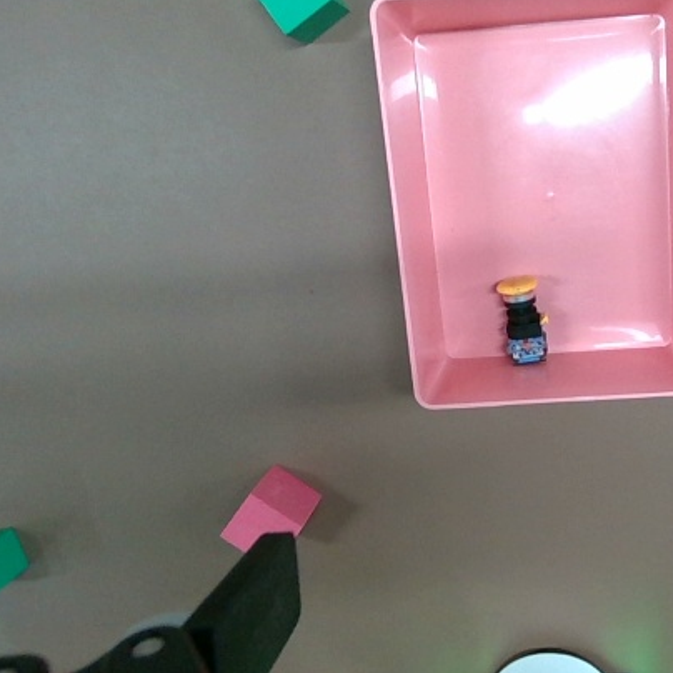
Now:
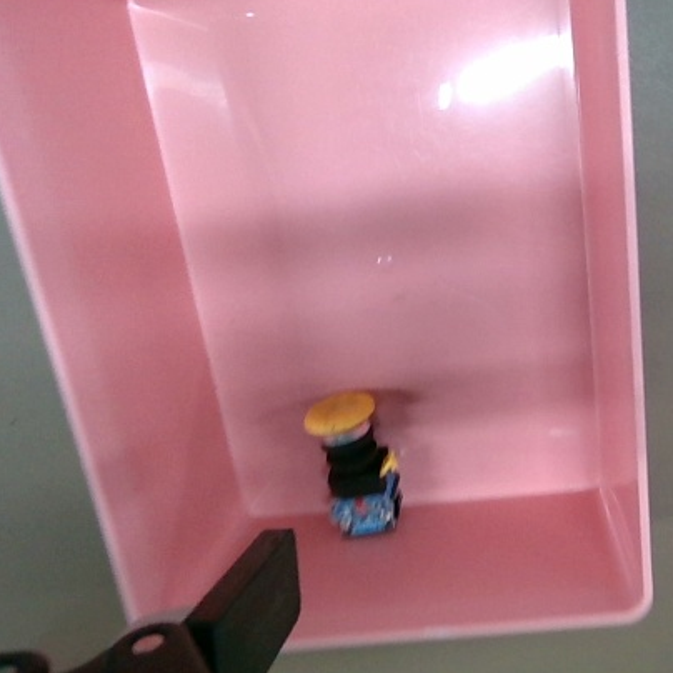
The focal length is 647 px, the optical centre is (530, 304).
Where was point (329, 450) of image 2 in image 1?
[510, 306]
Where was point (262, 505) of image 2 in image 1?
[457, 350]
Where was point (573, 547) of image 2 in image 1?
[657, 369]
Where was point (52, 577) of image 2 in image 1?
[321, 395]
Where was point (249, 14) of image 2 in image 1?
[480, 49]
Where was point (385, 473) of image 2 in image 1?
[542, 325]
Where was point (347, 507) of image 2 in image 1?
[518, 344]
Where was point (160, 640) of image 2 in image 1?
on the gripper
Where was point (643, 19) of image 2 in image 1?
out of view
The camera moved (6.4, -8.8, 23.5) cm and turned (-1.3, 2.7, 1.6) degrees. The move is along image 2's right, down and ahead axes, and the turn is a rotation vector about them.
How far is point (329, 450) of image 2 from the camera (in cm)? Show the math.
Match in image 1: (510, 306)
Lens distortion: small
With the camera's turn undone = (510, 306) rotated by (1.3, -2.7, -1.6) degrees = (479, 292)
Parallax in y = 292 − 450 = -158 px
Pixels from centre = 292 − 304 = -12 px
Depth = (focal length × move down − pixels from centre × move ahead) ÷ parallax = (647 × (-8.8) − (-12) × 23.5) ÷ (-158) = (-5693.6 − (-282)) ÷ (-158) = -5411.6 ÷ (-158) = 34.3 cm
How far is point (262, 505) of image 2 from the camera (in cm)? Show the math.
Match in image 1: (457, 350)
Lens distortion: small
With the camera's turn undone = (457, 350) rotated by (1.3, -2.7, -1.6) degrees = (427, 338)
Parallax in y = 338 − 505 = -167 px
Pixels from centre = 338 − 304 = 34 px
Depth = (focal length × move down − pixels from centre × move ahead) ÷ parallax = (647 × (-8.8) − 34 × 23.5) ÷ (-167) = (-5693.6 − 799) ÷ (-167) = -6492.6 ÷ (-167) = 38.9 cm
